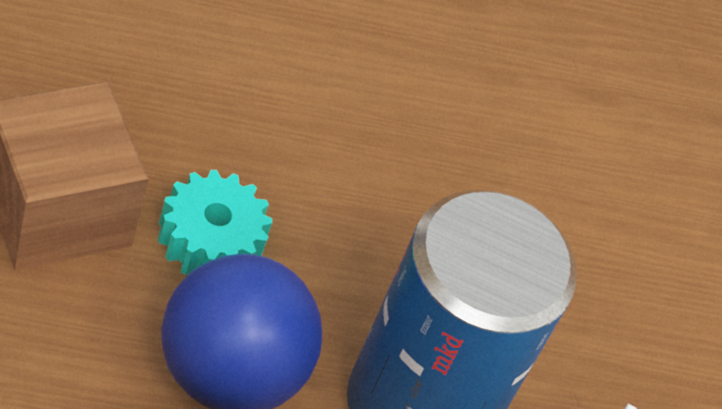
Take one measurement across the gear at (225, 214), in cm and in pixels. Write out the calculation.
Real size: about 5.0 cm
Edges: (160, 230), (268, 204)
Apparent size = sqrt((268 - 160)^2 + (230 - 204)^2) = 111 px
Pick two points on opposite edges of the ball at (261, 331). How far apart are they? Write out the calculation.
Real size: about 6.5 cm
Edges: (161, 331), (321, 331)
Apparent size = 321 - 161 = 160 px
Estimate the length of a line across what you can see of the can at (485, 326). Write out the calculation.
Real size: about 6.4 cm
Edges: (391, 284), (540, 351)
Apparent size = sqrt((540 - 391)^2 + (351 - 284)^2) = 163 px
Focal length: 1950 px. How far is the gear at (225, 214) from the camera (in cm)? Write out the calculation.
Distance from the camera = focal length * real size / apparent size = 1950 * 5.0 / 111 = 87.8 cm
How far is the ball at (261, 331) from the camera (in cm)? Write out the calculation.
Distance from the camera = focal length * real size / apparent size = 1950 * 6.5 / 160 = 79.2 cm
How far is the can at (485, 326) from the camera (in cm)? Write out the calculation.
Distance from the camera = focal length * real size / apparent size = 1950 * 6.4 / 163 = 76.6 cm
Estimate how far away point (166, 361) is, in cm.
80.4
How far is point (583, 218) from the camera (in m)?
0.932
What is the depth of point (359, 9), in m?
0.977
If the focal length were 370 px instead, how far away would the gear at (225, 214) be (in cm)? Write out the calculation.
Distance from the camera = focal length * real size / apparent size = 370 * 5.0 / 111 = 16.7 cm
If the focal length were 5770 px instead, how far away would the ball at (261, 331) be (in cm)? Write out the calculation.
Distance from the camera = focal length * real size / apparent size = 5770 * 6.5 / 160 = 234.4 cm
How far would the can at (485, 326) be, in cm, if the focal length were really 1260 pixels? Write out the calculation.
Distance from the camera = focal length * real size / apparent size = 1260 * 6.4 / 163 = 49.5 cm
